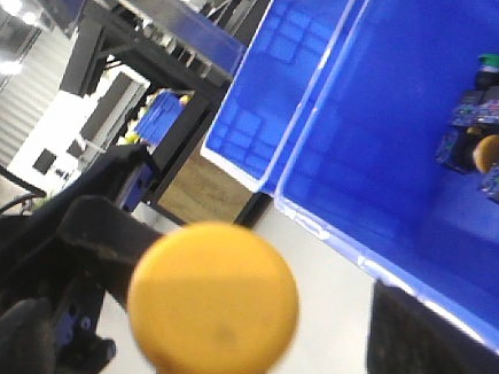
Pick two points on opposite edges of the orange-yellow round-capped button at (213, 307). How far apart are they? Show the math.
Real size ~ 3.6 cm
Edges: (145, 353), (284, 261)
Size in pixels = sqrt((284 - 145)**2 + (353 - 261)**2) = 167 px
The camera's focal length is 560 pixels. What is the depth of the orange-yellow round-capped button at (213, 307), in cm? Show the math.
Depth = focal length * real size / size in pixels = 560 * 3.6 / 167 = 12.1 cm
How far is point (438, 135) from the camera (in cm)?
59.3
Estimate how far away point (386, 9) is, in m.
0.567
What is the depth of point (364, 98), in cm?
57.6
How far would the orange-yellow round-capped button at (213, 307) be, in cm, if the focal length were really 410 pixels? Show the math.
Depth = focal length * real size / size in pixels = 410 * 3.6 / 167 = 8.8 cm
